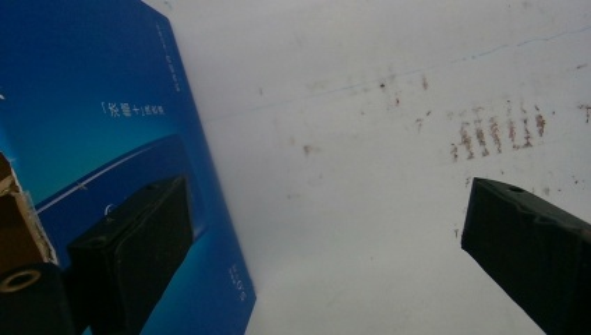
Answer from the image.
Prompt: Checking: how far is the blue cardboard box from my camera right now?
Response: Its depth is about 0.130 m.

